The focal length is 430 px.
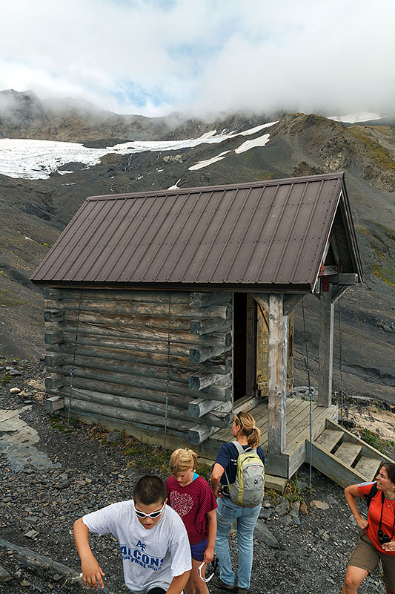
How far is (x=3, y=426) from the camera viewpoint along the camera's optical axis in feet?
29.6

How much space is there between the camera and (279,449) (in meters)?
6.62

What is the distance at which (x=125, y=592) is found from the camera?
14.9 ft

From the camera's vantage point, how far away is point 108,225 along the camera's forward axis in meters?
9.07

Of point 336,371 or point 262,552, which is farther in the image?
point 336,371

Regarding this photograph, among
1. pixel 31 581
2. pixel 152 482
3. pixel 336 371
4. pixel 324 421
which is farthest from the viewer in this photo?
pixel 336 371

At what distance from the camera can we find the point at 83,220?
379 inches

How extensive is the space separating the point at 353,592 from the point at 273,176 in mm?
46499

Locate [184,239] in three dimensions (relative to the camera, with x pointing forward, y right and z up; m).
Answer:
(7.73, -0.23, 1.03)

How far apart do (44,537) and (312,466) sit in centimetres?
432

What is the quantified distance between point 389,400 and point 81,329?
33.9 feet

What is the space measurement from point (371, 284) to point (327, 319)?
23427 millimetres

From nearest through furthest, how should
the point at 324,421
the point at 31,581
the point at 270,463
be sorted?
1. the point at 31,581
2. the point at 270,463
3. the point at 324,421

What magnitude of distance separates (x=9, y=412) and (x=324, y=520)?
7031 mm

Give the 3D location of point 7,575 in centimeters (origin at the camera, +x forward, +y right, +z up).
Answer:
(420, -185, -270)

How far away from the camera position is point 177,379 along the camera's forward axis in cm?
765

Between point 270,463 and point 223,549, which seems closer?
point 223,549

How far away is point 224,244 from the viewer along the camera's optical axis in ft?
23.6

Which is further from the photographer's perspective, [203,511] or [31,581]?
[31,581]

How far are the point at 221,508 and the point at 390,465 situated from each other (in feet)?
5.59

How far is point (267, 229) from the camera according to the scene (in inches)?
277

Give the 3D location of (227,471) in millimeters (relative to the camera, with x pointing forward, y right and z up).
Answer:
(4129, 283, -1659)

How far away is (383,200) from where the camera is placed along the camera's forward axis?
155ft
